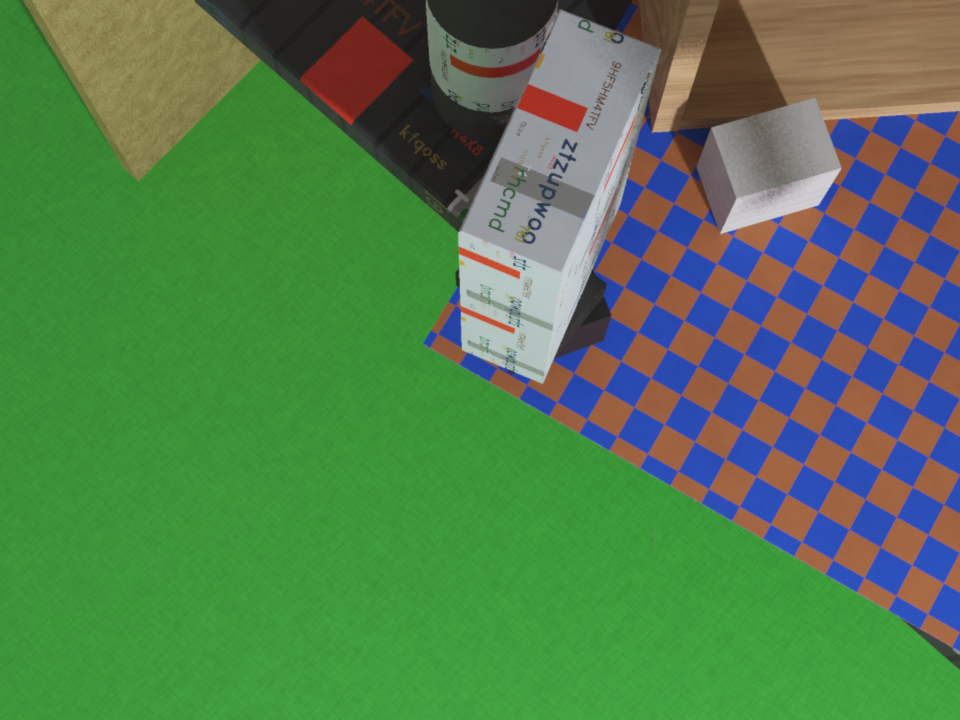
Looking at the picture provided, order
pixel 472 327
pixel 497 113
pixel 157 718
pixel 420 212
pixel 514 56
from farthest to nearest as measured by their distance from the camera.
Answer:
pixel 420 212, pixel 157 718, pixel 497 113, pixel 514 56, pixel 472 327

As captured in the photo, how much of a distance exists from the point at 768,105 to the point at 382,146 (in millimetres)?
196

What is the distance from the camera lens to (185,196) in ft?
5.284

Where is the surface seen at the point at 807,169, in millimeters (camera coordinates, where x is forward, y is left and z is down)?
(789, -154, -90)

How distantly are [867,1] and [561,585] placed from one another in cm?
78.6

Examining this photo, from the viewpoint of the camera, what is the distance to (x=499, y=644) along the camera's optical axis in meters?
1.514

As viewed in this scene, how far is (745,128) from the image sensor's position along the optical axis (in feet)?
2.605

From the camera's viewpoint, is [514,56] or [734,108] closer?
[514,56]

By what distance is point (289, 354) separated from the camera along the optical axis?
1575 mm

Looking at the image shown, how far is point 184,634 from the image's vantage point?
1.515m

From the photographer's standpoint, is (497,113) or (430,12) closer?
(430,12)

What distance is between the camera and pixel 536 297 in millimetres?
618

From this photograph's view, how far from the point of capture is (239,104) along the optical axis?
5.356 ft

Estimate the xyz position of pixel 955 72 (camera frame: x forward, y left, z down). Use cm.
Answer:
(84.5, -24.0, -14.5)

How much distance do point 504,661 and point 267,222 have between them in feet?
1.549

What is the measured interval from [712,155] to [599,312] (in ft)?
0.327

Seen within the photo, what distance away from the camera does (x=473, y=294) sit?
0.651 meters
